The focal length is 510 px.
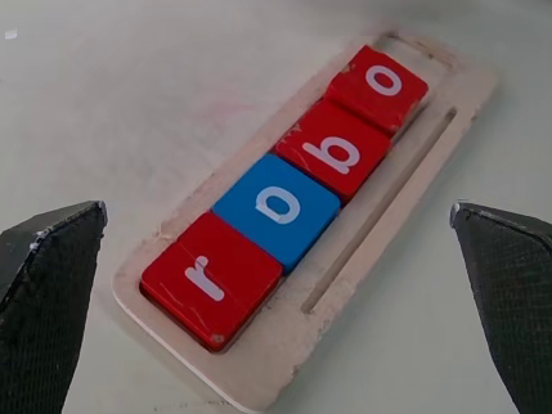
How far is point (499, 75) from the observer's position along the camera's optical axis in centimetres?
22.5

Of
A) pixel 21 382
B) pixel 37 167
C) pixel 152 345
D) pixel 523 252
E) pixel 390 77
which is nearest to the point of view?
pixel 21 382

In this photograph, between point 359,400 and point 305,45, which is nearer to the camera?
point 359,400

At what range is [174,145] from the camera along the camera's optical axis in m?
0.182

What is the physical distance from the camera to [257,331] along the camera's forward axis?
0.146 m

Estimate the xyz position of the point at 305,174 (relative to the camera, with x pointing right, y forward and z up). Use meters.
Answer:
(0.010, 0.176, 0.012)

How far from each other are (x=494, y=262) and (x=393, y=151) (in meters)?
0.104

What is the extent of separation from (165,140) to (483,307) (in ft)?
0.405

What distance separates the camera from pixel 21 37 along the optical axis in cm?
19.7

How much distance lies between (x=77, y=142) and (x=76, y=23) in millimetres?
64

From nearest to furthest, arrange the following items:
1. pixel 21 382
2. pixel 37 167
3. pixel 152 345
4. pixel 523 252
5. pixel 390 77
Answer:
pixel 21 382, pixel 523 252, pixel 152 345, pixel 37 167, pixel 390 77

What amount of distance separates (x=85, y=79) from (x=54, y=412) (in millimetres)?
149

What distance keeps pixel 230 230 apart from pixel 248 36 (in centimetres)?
10.1

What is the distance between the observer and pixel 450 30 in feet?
0.775

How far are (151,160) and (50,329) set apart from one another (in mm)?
111

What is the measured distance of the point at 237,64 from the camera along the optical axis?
20.7cm

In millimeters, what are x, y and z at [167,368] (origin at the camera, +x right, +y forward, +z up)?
(-30, 142, -45)

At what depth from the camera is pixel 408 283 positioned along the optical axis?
16.7 cm

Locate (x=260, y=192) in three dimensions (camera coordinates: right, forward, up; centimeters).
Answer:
(-0.5, 16.5, 0.5)

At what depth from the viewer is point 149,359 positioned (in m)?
0.142

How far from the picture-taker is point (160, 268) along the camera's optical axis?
146 millimetres

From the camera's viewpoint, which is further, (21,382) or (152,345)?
(152,345)
